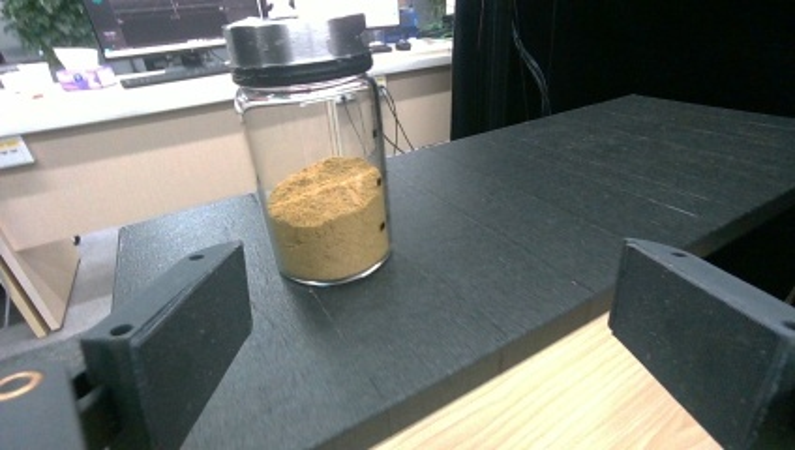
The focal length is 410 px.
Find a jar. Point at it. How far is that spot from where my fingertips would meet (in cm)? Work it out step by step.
Where the fingertips would meet: pixel (432, 252), depth ≈ 11.4 cm
Jar: pixel (308, 107), depth ≈ 16.1 cm
Forward = object depth − fingertip depth = 16.1 − 11.4 = 4.7 cm
Right of the fingertips ≈ -4.5 cm
Down from the fingertips ≈ -5.4 cm
Total distance = √(forward² + right² + down²) = √(4.7² + (-4.5)² + (-5.4)²) = 8.5 cm
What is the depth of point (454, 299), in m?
0.186
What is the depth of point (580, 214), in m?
0.245
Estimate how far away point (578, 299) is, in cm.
18.0
